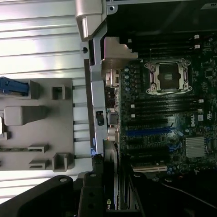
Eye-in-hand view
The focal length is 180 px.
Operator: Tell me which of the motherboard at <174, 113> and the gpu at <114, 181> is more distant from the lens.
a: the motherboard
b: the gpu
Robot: a
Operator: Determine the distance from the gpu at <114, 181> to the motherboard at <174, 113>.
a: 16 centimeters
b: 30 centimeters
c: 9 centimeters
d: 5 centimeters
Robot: b
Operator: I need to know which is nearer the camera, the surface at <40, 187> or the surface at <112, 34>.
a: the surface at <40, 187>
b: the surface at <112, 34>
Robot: a
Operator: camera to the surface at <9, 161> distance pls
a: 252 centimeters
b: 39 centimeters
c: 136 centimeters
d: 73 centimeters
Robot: b
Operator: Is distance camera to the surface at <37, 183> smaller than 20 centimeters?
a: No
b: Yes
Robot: a
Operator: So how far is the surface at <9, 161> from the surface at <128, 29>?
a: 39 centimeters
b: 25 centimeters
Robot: a
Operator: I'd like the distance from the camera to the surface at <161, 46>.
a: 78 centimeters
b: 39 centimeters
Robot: b
